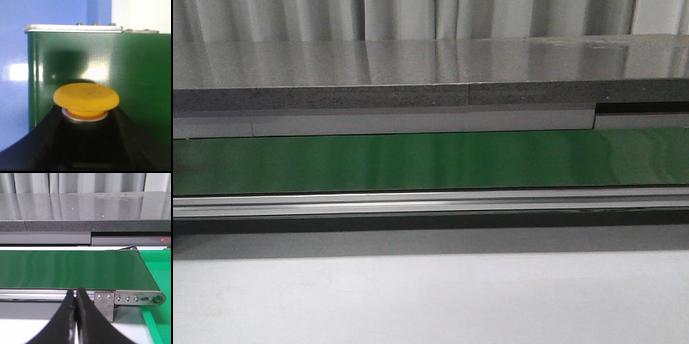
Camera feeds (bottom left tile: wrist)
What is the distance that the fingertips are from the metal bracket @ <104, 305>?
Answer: 200mm.
